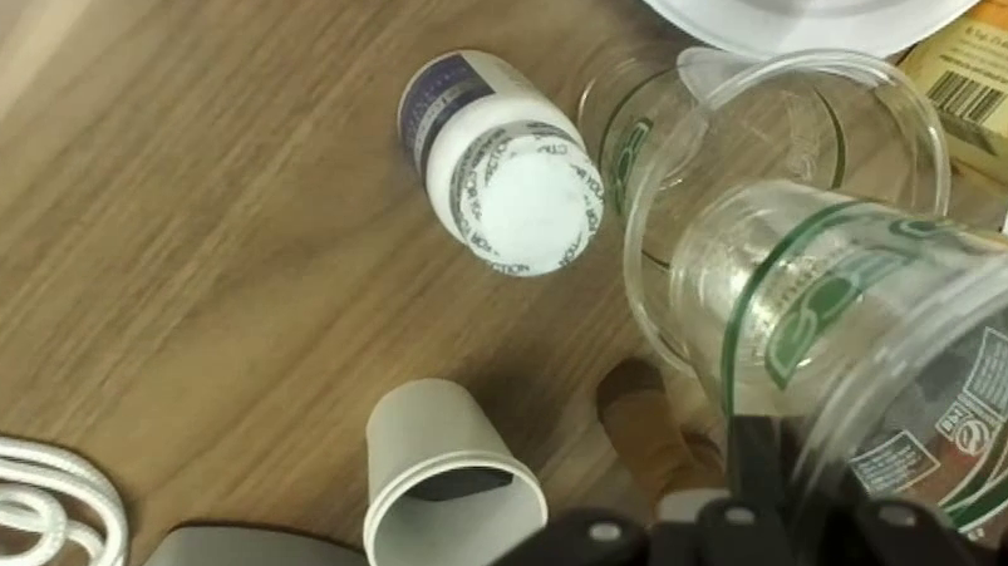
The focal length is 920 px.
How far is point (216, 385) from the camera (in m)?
0.33
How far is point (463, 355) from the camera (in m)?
0.35
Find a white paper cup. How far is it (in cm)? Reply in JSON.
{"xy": [433, 539], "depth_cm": 33.2}
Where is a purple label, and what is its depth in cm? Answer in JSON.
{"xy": [450, 84], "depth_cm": 26.6}
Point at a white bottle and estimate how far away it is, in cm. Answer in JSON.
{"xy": [506, 168], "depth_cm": 23.2}
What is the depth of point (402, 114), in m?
0.29
